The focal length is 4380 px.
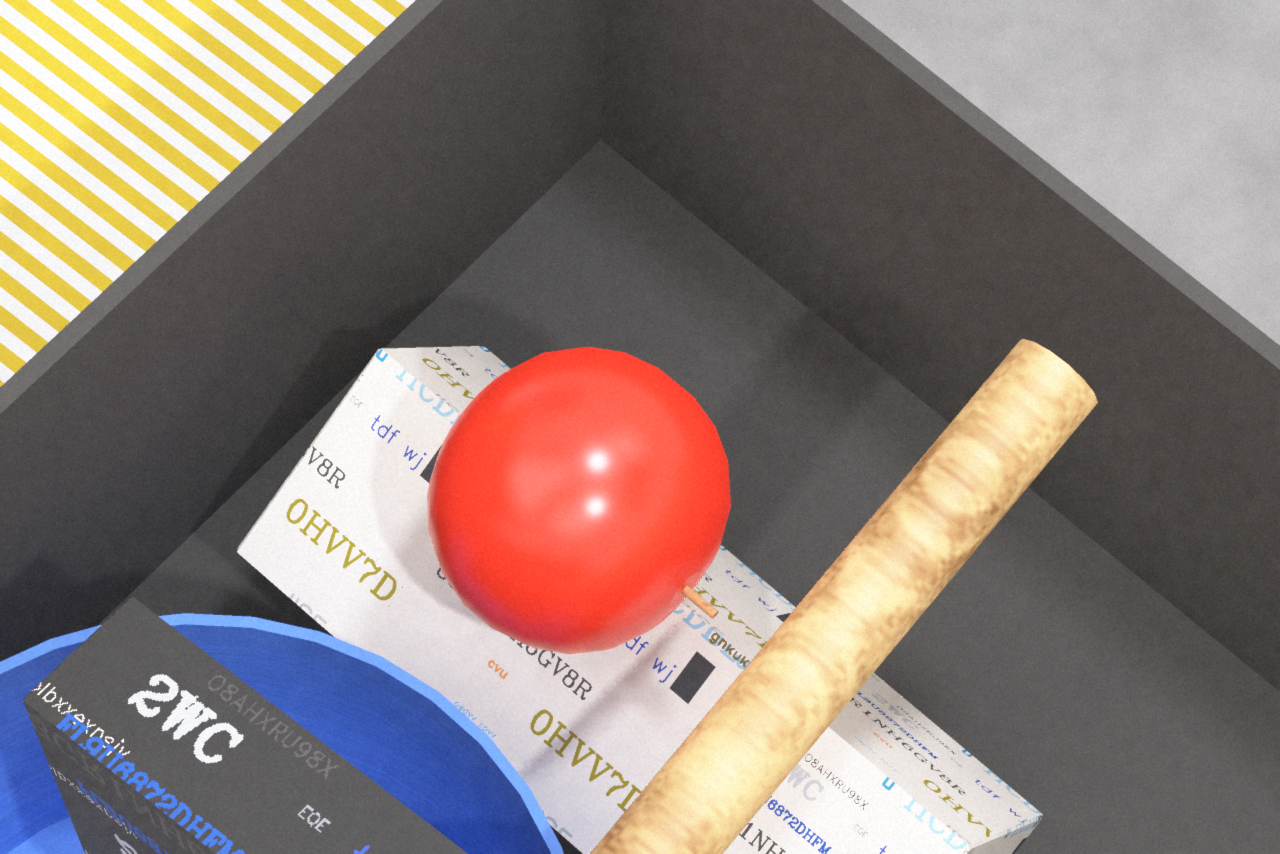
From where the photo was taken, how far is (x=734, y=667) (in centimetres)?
113.7

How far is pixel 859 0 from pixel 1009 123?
10.9 centimetres

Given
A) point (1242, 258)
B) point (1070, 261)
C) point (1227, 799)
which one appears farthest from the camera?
point (1242, 258)

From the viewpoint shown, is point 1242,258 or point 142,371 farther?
point 1242,258

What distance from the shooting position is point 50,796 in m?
1.194

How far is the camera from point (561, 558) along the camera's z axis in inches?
42.33

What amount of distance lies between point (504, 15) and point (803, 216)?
0.117 metres

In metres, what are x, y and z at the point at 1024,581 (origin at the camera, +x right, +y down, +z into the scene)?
(0.110, 0.044, 1.253)

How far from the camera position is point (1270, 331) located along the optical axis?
7.597 feet

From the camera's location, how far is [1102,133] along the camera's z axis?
7.748 ft

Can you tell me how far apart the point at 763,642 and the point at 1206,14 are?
129.8cm

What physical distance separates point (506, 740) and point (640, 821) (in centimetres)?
11.8

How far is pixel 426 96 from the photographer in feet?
3.841

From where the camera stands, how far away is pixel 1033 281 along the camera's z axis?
1164mm

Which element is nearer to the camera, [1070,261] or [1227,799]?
[1070,261]

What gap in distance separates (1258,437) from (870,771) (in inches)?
5.22

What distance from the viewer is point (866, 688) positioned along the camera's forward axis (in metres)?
1.181

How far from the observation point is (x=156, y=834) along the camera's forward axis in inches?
40.94

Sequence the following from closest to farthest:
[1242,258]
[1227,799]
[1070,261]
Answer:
[1070,261] → [1227,799] → [1242,258]

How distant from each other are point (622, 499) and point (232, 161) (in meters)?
0.276

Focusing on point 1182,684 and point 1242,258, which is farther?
point 1242,258

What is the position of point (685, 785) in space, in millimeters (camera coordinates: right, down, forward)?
(11, 86, 1048)

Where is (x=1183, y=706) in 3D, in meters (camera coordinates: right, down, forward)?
(0.154, 0.079, 1.239)
